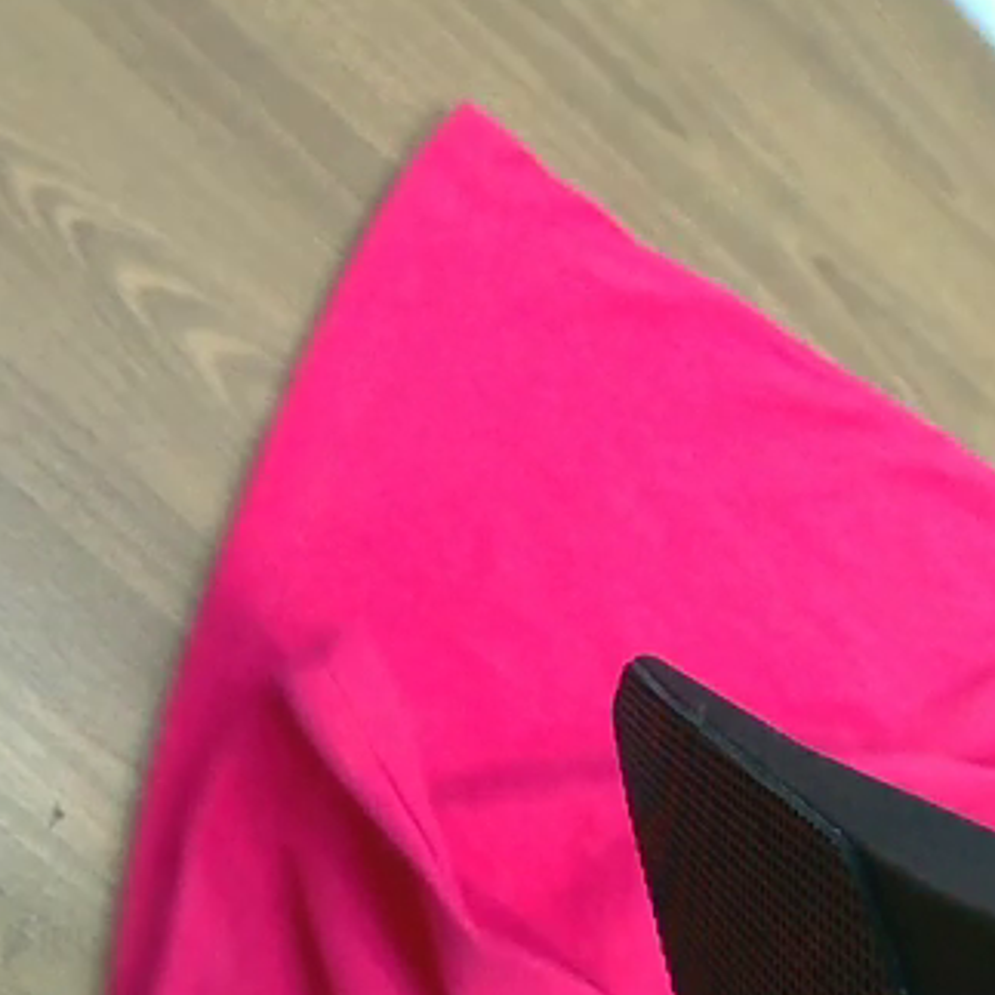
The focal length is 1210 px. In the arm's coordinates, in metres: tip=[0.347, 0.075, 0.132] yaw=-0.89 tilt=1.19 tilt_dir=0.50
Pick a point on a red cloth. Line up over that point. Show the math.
Red cloth: pixel (549, 463)
Going straight down, the gripper lands at: (70, 769)
Error right in the picture ≈ 0.121 m
Error up in the picture ≈ 0.084 m
Picture right, in the arm's axes = (cos(yaw), sin(yaw)) = (cos(-0.89), sin(-0.89)) = (0.629, -0.777)
Picture up, in the arm's axes = (-sin(yaw), cos(yaw)) = (0.777, 0.629)
Move = error right · picture right + error up · picture up = 0.121 · (0.629, -0.777) + 0.084 · (0.777, 0.629) = (0.141, -0.041) m
New position = tip + move = (0.347, 0.075) + (0.141, -0.041) = (0.488, 0.034) m
Length of the move = √(0.141² + (-0.041)²) = 0.147 m
Already lined up (within 0.02 m)? 0.147 ≥ 0.02, so no
